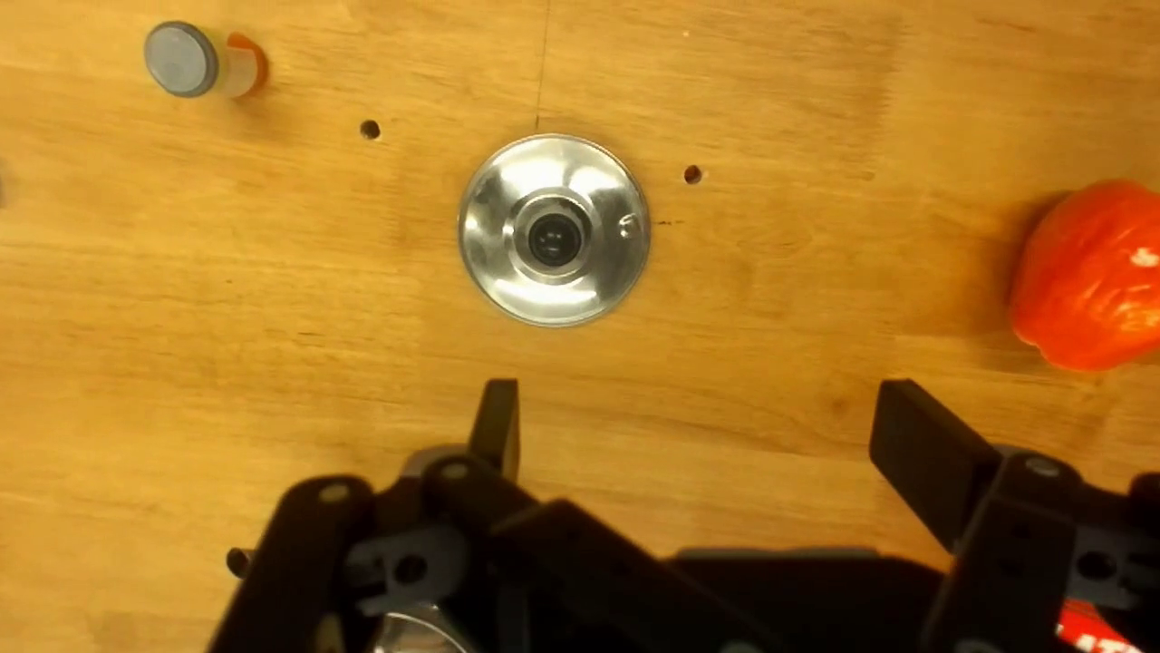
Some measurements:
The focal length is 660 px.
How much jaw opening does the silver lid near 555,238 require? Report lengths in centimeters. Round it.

9 cm.

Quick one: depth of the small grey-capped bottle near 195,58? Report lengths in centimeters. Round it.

27 cm.

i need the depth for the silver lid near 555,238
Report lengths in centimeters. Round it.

31 cm.

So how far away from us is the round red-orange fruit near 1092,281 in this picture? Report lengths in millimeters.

282 mm.

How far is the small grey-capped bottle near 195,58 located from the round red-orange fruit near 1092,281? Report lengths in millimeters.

386 mm.

